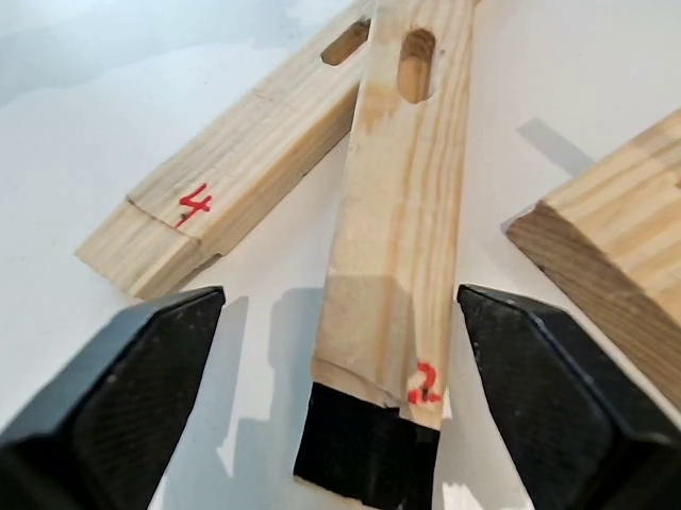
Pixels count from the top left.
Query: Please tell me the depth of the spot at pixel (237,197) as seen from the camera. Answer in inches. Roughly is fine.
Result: 4in
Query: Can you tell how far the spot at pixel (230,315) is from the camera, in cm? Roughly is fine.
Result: 12cm
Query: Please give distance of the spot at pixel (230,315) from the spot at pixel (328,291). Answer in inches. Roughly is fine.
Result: 2in
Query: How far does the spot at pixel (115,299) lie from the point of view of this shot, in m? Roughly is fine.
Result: 0.12m
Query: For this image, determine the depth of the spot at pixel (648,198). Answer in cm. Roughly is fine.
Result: 9cm
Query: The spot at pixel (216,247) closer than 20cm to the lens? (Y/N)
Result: Y
